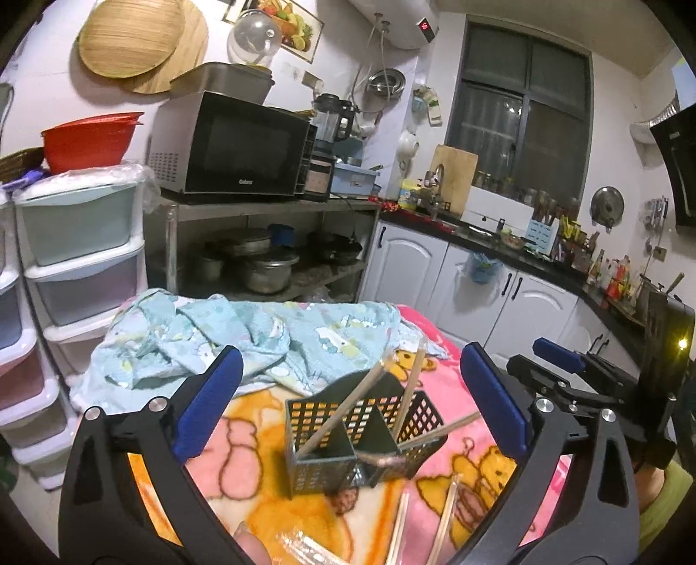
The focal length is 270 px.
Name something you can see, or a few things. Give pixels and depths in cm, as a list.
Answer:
- dark perforated utensil basket (344,439): 25.4 cm
- crumpled light-blue cloth (244,339): 43.1 cm
- pink cartoon blanket (244,474): 25.1 cm

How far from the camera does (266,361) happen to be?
0.412 m

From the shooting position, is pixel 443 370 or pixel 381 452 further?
pixel 443 370

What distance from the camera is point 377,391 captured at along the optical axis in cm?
28.9

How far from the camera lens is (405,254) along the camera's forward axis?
58.95 inches

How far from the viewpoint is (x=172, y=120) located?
1.704ft

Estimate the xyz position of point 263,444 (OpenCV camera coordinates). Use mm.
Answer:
(-115, 230, 303)

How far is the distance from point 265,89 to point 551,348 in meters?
0.837

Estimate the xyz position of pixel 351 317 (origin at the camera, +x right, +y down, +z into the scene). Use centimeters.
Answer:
(1.0, 10.1, 66.8)

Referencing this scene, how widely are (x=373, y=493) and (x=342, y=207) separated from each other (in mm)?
1045

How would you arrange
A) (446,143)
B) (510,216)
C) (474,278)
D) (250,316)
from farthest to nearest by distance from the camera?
1. (446,143)
2. (510,216)
3. (474,278)
4. (250,316)

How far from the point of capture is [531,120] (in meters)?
1.436

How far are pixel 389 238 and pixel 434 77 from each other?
1409 mm

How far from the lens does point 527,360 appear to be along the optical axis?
157mm

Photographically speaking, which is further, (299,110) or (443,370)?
(299,110)

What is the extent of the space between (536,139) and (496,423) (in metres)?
2.237

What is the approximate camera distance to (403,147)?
5.381 ft

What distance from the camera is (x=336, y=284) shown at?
1.685 metres
